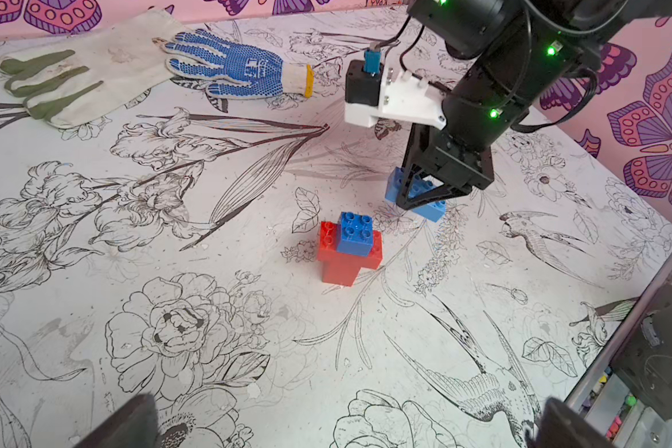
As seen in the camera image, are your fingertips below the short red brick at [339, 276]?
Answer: yes
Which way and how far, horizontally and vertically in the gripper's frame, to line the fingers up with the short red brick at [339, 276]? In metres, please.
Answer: left: 0.011 metres and down: 0.157 metres
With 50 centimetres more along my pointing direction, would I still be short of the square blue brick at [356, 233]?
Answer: no
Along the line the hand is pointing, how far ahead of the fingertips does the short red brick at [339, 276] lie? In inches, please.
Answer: 10.2 inches
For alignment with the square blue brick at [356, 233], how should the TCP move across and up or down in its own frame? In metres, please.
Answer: right: 0.006 metres and down: 0.102 metres
